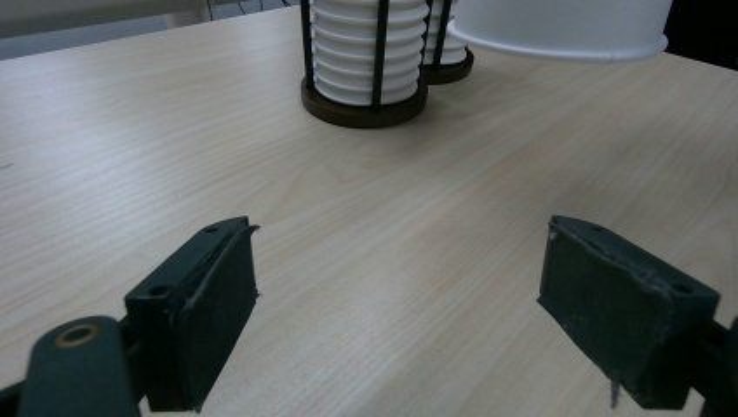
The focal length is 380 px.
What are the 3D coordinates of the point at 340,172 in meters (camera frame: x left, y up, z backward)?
(0.019, 0.024, -0.248)

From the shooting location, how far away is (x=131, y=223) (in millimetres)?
205

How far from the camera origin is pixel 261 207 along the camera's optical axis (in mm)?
220

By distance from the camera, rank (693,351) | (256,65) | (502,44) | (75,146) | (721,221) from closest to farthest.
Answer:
(693,351) → (502,44) → (721,221) → (75,146) → (256,65)

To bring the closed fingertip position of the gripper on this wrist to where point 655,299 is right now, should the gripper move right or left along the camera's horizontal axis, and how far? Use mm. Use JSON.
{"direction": "right", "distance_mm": 38}

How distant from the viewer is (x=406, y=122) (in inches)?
11.84

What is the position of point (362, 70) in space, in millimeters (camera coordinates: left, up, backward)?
(4, 99, -268)

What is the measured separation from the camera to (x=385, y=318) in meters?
0.170

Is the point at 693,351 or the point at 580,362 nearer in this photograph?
the point at 693,351

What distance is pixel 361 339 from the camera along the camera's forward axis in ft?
0.531

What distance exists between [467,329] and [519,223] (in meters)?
0.083

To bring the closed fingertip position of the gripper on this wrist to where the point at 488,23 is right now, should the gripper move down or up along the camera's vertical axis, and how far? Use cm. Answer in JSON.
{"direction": "up", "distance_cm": 10.3}

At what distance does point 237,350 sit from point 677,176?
30.5 cm

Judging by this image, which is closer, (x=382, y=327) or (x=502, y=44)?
(x=382, y=327)

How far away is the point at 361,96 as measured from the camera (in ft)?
0.921

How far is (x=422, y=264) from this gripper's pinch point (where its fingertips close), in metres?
0.085

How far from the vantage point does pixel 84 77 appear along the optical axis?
13.23 inches

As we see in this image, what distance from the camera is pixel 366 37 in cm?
25.4

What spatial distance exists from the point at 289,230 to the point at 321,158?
0.069 m

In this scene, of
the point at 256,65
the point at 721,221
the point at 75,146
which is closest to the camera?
the point at 721,221

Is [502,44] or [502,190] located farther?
[502,190]

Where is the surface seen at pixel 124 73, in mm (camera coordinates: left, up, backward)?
(226, 125, -347)

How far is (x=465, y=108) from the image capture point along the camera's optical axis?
0.324 meters

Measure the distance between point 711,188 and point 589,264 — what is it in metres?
0.260

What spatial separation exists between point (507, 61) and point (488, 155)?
195 mm

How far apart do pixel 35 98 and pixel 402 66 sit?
0.295 meters

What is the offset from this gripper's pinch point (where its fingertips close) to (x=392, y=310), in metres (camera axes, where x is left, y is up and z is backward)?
(-0.001, -0.039, -0.060)
